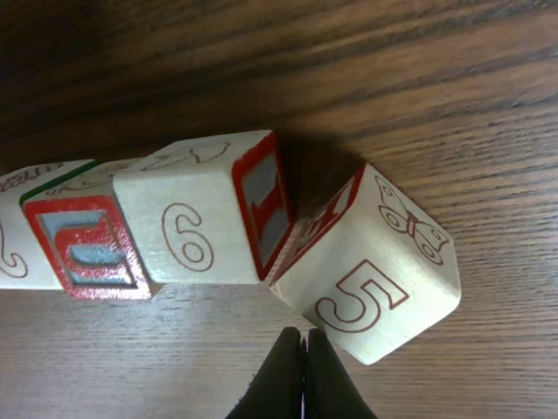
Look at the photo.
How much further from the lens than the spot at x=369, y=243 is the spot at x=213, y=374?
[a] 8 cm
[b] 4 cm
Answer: a
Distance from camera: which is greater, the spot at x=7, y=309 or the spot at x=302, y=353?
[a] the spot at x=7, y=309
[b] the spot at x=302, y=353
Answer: a
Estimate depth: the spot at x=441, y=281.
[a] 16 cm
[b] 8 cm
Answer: b
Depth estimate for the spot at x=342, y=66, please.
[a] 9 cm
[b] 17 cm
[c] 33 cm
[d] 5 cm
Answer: a
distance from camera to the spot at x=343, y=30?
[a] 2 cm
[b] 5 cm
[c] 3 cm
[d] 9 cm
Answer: d
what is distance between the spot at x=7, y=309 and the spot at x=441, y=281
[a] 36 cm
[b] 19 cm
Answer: b
